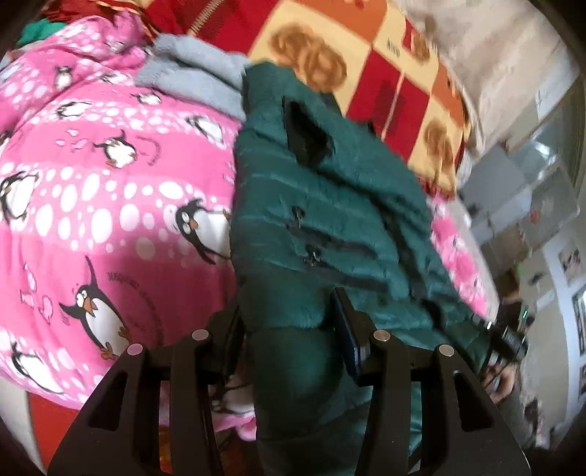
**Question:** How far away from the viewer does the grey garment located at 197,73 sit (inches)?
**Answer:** 11.0 in

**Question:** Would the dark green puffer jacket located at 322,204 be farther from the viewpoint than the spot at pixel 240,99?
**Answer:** no

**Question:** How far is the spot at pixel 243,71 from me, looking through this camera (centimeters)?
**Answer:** 31.9 cm

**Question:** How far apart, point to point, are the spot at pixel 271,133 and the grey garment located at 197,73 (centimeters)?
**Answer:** 21.1 cm

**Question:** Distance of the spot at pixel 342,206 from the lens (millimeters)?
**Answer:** 239 mm

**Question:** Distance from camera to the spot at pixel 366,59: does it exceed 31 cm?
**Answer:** yes

